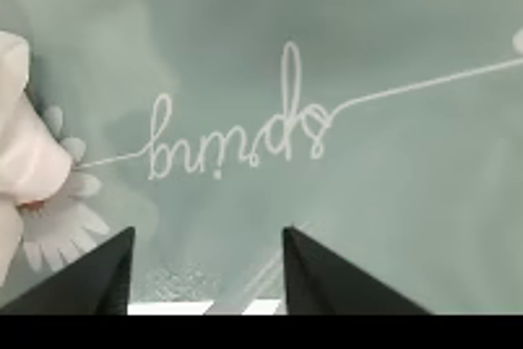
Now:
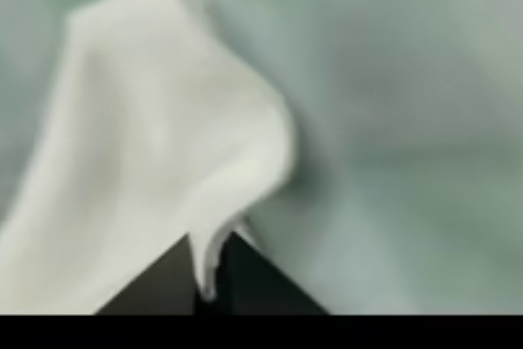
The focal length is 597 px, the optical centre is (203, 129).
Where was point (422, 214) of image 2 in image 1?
out of view
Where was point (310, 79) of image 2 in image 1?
out of view
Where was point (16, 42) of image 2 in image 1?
out of view
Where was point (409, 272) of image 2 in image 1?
out of view
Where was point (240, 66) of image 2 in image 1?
out of view
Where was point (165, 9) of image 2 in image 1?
out of view
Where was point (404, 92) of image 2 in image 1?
out of view
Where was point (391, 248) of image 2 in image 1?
out of view
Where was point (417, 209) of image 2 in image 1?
out of view
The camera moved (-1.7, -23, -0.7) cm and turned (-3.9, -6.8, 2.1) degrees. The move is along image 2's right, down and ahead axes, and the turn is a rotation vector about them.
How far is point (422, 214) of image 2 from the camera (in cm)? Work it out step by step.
In image 1: out of view, so can't triangulate
Depth ≈ 14.1 cm
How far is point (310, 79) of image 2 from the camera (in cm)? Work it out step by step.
In image 1: out of view, so can't triangulate
Depth ≈ 14.2 cm
